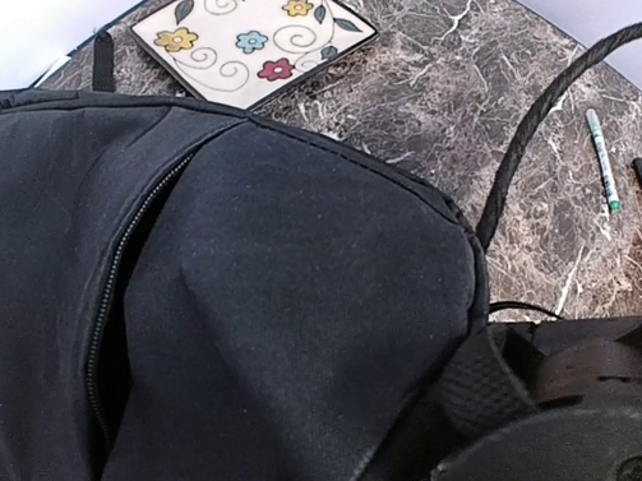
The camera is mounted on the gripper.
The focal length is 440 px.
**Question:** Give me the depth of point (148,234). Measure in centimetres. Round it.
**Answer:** Roughly 14 cm from the viewpoint.

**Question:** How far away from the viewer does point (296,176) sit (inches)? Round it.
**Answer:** Roughly 5 in.

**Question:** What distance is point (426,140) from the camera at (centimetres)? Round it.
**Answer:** 42 cm from the camera.

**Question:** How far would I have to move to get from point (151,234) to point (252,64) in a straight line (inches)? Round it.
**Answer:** I get 13 in.

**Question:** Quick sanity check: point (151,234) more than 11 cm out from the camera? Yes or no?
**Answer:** Yes.

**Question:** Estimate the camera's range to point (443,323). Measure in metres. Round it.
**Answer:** It's 0.09 m away.

